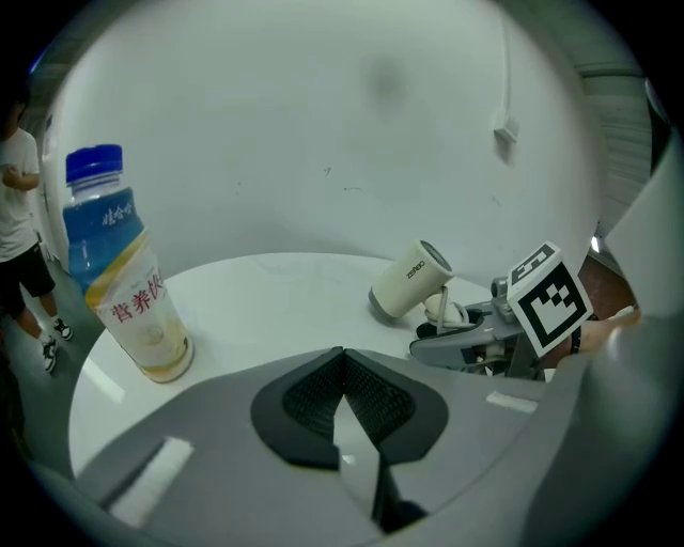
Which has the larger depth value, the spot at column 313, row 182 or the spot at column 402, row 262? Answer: spot at column 313, row 182
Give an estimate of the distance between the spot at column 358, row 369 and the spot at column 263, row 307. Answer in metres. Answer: 0.187
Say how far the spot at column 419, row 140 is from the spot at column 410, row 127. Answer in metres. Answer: 0.043
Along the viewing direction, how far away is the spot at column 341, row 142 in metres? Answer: 0.351
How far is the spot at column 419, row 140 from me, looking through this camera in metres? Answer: 0.350
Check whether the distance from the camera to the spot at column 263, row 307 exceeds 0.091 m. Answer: Yes.
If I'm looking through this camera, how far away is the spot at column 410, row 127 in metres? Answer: 0.333
